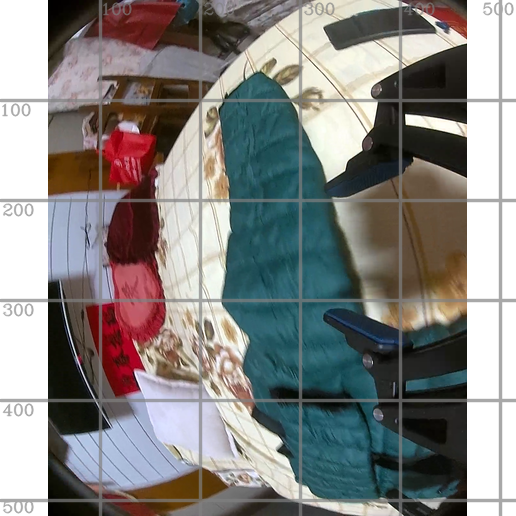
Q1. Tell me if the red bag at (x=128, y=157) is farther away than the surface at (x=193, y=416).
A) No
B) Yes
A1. B

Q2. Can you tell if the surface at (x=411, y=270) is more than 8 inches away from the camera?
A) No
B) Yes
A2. A

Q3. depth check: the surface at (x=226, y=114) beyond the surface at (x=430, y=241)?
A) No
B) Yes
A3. B

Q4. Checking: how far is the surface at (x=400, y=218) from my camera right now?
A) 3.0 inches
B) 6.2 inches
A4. B

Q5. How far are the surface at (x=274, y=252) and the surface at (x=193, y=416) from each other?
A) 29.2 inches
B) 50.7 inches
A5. A

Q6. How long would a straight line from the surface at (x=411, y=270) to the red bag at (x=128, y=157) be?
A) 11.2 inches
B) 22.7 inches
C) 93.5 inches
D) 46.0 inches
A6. D

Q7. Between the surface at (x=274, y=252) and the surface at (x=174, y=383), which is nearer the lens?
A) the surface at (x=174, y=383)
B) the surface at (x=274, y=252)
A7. B

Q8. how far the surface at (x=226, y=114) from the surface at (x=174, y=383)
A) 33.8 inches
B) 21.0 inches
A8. A

